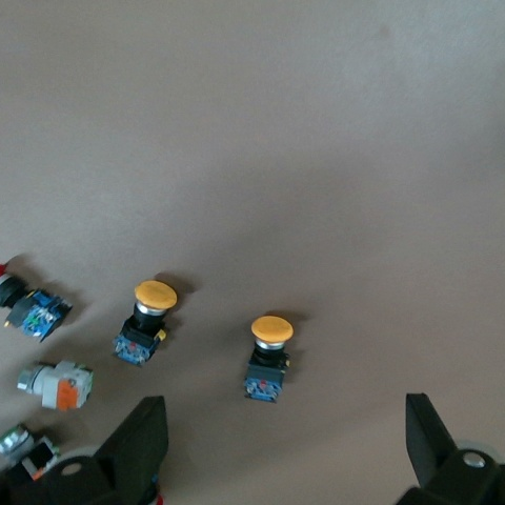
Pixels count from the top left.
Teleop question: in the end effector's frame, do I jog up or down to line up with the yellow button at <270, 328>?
down
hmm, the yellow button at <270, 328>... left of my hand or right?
left
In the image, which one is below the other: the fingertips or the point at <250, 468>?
the point at <250, 468>
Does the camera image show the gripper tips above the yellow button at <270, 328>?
nope
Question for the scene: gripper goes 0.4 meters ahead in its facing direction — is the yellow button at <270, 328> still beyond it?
nope
